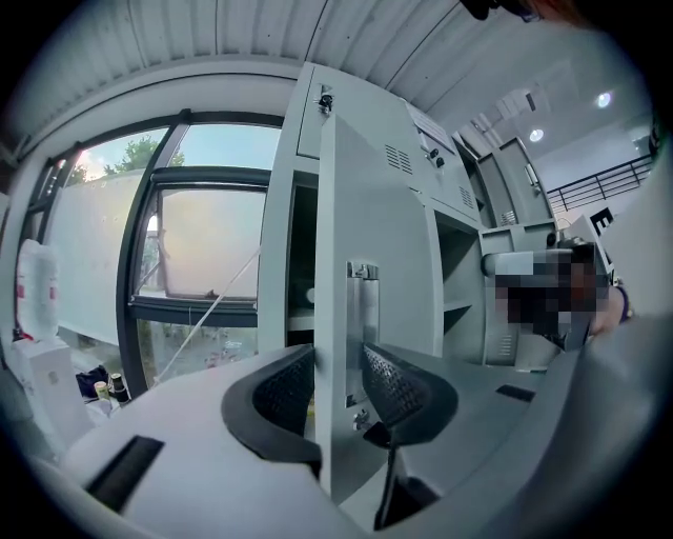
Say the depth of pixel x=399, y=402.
62 mm, roughly.
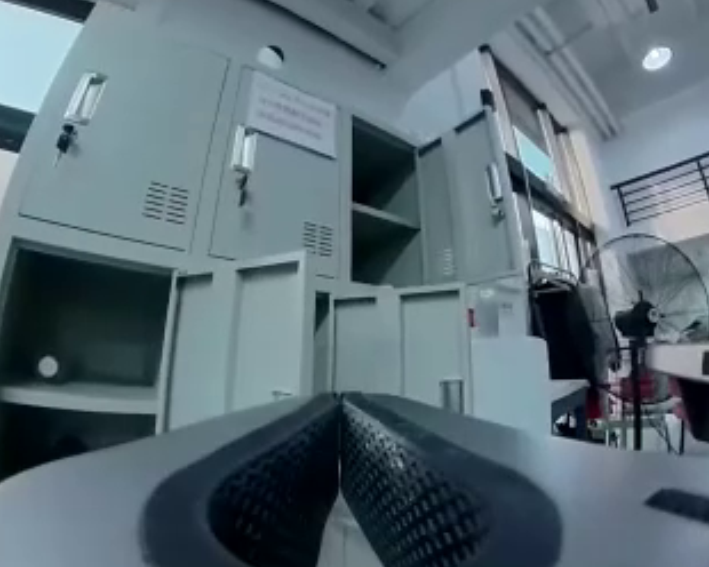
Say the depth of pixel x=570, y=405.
1382 mm, roughly.
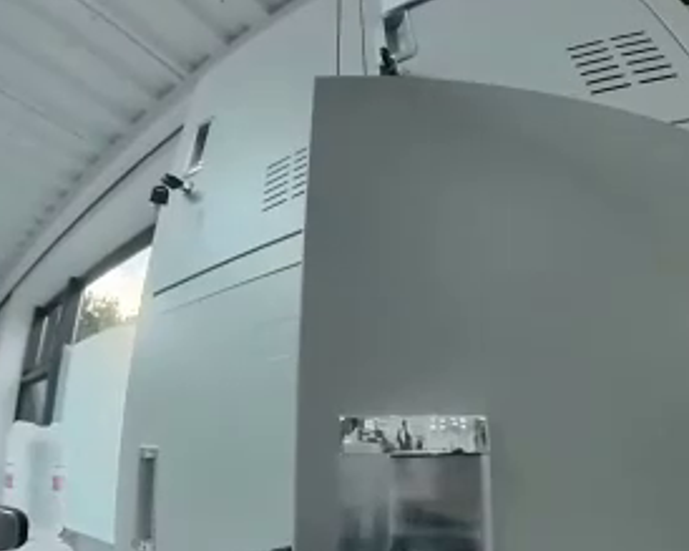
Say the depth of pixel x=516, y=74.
284 mm, roughly.
